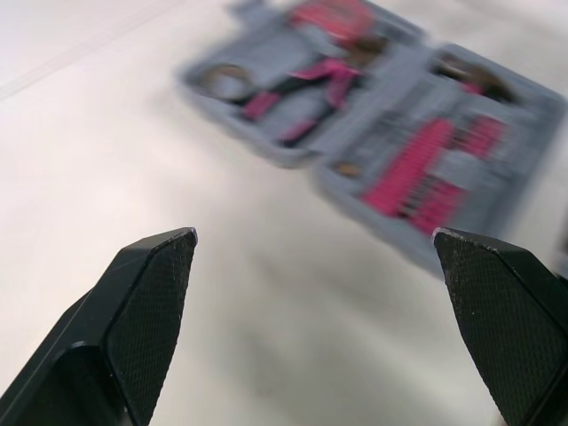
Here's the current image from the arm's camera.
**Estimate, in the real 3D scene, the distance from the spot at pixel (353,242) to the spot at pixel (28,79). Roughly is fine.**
28 centimeters

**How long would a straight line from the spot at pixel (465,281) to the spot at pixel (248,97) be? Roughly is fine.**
21 centimeters

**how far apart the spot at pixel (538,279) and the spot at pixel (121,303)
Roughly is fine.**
8 centimeters

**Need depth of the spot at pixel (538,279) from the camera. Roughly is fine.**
7 centimeters

